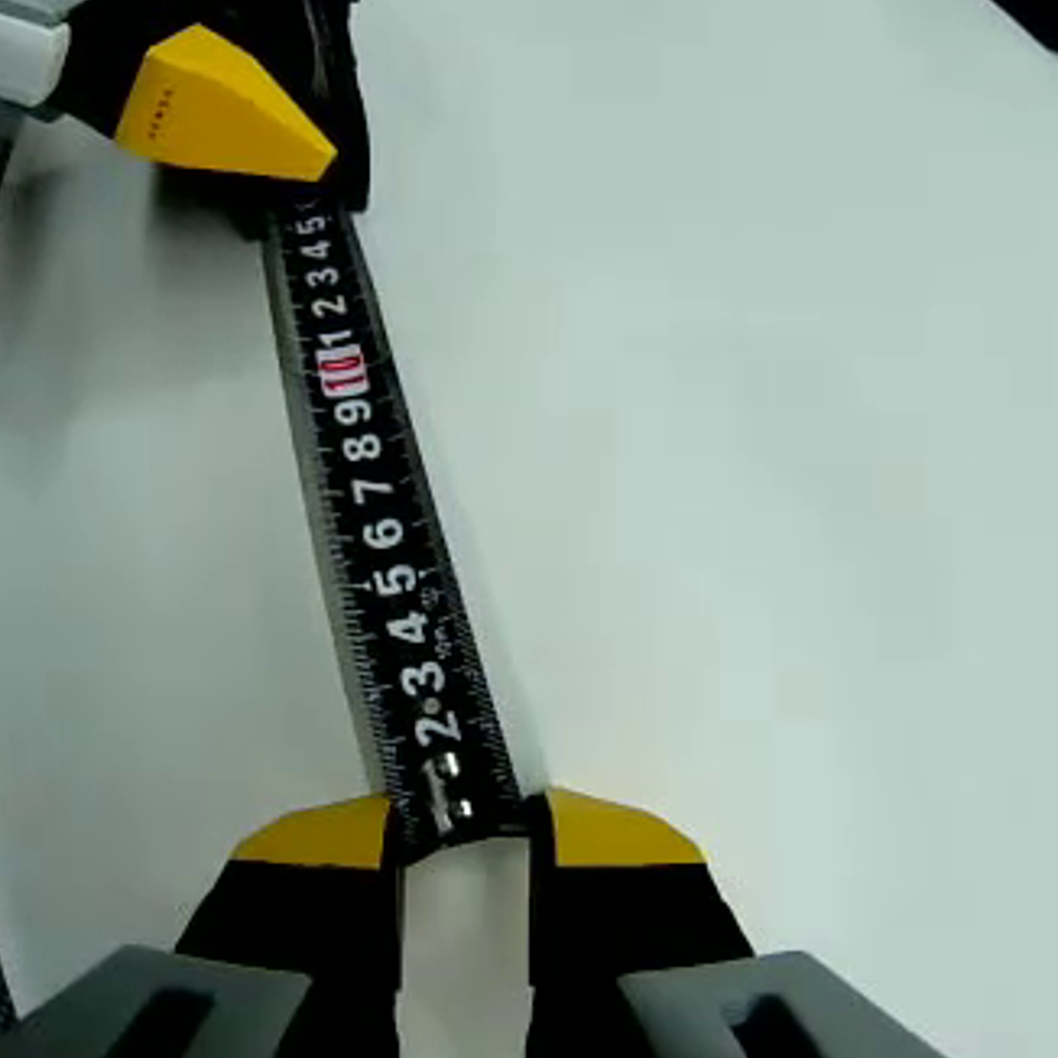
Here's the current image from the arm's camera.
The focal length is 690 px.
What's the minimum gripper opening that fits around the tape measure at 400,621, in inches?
I'd put it at 0.9 in.

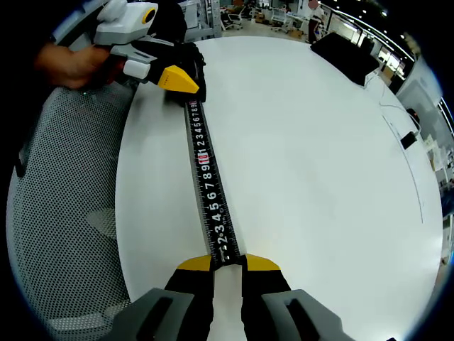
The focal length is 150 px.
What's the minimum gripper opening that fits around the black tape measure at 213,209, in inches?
I'd put it at 0.9 in.

